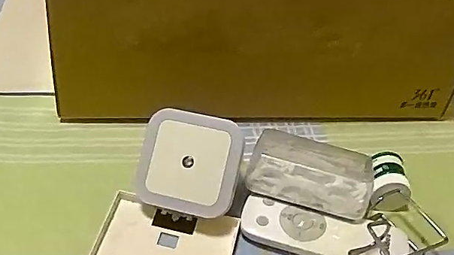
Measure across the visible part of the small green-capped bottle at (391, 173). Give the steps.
Physical span ≈ 4.3 cm
Endpoints: (391, 151), (391, 210)
Span in the image = 210 − 151 = 59 px
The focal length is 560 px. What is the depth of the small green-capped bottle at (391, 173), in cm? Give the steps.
Depth = focal length × physical span / span in the image = 560 × 4.3 / 59 = 40.8 cm
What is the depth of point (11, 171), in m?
0.40
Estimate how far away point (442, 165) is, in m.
0.43
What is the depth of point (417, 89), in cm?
43.9
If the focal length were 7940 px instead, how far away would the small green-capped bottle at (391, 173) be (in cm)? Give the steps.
Depth = focal length × physical span / span in the image = 7940 × 4.3 / 59 = 578.7 cm
